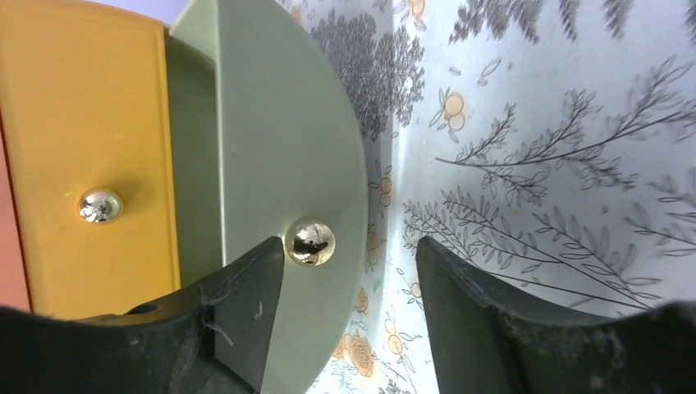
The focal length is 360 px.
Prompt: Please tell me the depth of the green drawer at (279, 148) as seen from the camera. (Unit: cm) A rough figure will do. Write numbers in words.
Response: Fifteen centimetres.

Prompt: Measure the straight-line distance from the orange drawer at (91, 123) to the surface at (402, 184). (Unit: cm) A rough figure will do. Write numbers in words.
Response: Eighteen centimetres.

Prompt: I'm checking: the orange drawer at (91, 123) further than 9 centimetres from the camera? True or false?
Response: True.

